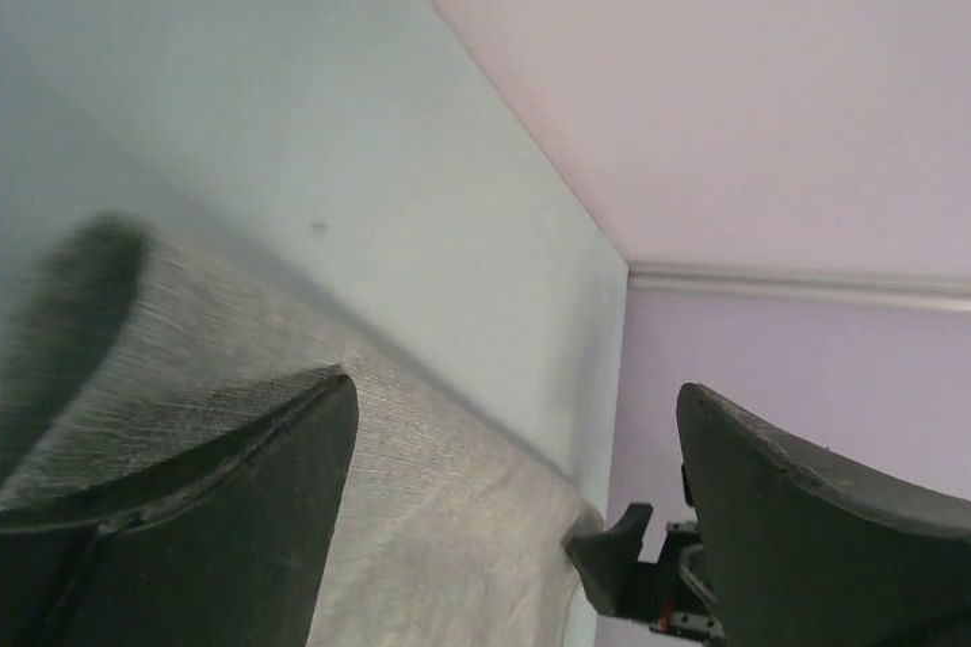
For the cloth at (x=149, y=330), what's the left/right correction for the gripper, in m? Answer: 0.06 metres to the left
